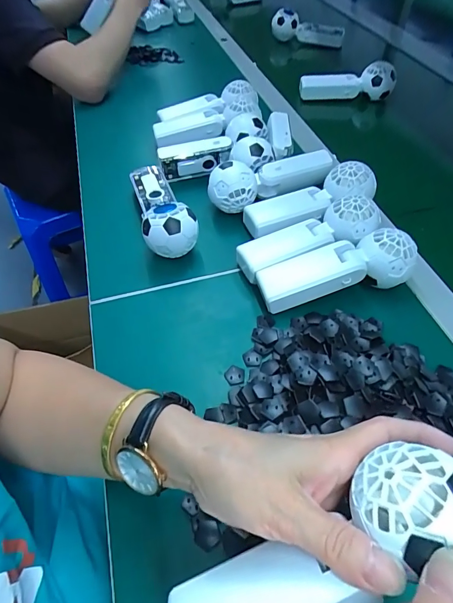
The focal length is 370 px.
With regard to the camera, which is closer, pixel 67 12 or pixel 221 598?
pixel 221 598

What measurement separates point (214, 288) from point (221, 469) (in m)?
0.26

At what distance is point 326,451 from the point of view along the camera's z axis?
0.20 metres

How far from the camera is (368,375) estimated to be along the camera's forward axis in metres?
0.32

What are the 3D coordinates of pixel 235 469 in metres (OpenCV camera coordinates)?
(0.005, 0.086, 0.190)

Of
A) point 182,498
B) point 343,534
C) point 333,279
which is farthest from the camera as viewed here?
point 333,279

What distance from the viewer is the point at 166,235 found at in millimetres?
408

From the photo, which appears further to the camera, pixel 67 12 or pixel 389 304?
pixel 67 12

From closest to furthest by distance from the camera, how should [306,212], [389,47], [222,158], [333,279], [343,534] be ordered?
[343,534] < [333,279] < [306,212] < [222,158] < [389,47]

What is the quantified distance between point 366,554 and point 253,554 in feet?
0.21

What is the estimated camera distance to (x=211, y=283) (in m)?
0.43

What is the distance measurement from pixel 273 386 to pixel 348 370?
0.07 metres

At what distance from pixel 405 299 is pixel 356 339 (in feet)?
0.30

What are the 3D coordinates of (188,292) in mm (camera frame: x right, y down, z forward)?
(-43, -11, 426)

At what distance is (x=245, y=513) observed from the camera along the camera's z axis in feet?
0.60

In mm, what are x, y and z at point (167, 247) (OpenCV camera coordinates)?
(-67, -60, 417)

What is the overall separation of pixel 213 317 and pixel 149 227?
122mm

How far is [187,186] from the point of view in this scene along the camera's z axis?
55.6cm

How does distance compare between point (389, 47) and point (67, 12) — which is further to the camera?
point (389, 47)

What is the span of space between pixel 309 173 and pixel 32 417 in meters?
0.42

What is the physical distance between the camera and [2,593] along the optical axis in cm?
18.5

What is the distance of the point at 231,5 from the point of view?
1.22 m

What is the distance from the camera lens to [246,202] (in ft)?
1.54
